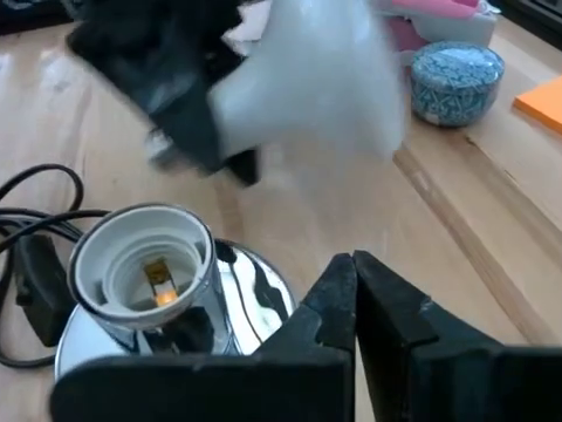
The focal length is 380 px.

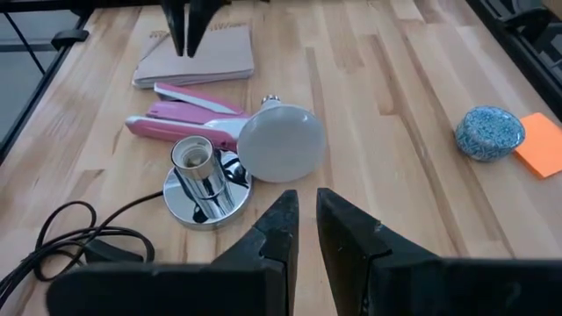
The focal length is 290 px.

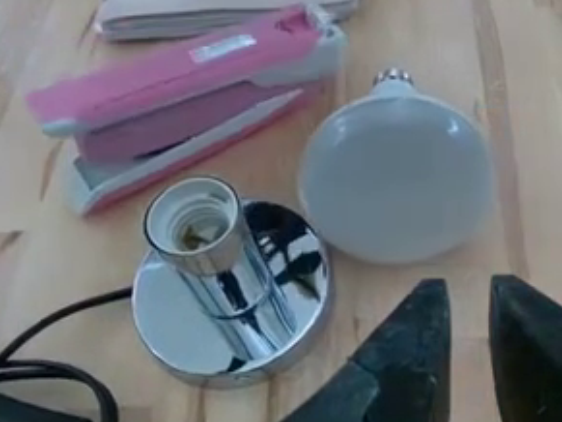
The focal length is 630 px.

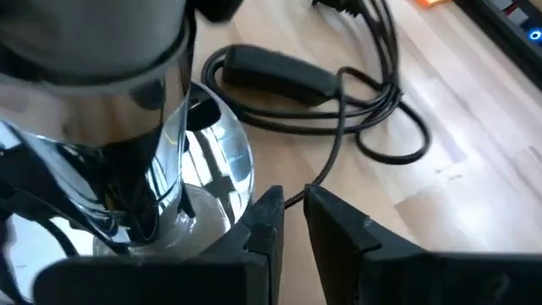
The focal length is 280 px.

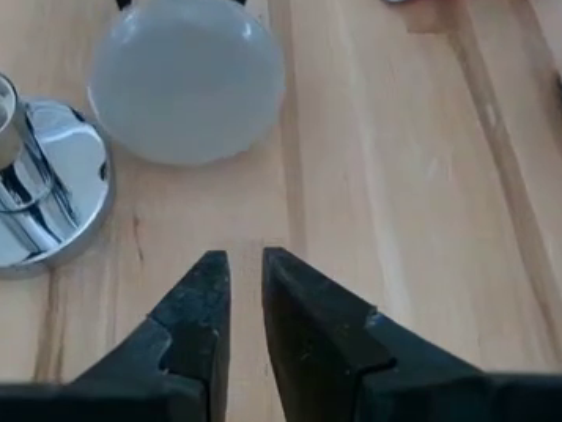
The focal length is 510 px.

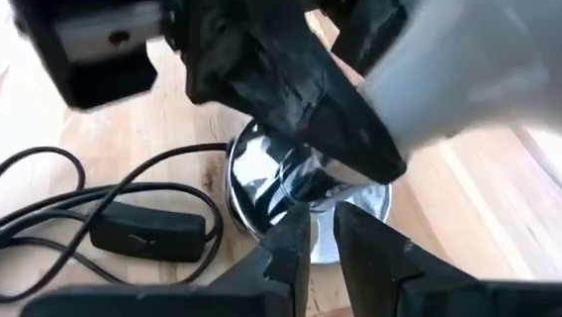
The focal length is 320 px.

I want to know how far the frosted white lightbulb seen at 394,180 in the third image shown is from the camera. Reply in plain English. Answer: 294 mm.
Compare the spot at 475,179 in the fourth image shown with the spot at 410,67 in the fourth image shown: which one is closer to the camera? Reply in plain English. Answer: The spot at 475,179 in the fourth image shown is nearer the lens.
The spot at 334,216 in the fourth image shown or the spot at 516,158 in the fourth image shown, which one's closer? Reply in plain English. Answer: The spot at 334,216 in the fourth image shown.
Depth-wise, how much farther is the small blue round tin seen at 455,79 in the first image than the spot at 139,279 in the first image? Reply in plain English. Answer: I'd say 82 mm.
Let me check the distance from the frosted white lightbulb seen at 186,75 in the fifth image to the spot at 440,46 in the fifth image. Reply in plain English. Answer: 175 mm or so.
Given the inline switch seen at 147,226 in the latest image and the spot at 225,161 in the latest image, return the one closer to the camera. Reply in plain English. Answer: Pretty sure it's the inline switch seen at 147,226 in the latest image.
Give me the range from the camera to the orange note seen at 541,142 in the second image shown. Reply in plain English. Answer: I'd say 333 mm.
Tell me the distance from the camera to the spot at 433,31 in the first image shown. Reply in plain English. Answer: About 272 mm from the camera.
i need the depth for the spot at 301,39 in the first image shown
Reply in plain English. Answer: Close to 146 mm.
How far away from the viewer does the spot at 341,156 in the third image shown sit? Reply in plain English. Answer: Depth: 295 mm.
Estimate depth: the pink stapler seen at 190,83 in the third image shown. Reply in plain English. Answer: The pink stapler seen at 190,83 in the third image shown sits about 336 mm away.
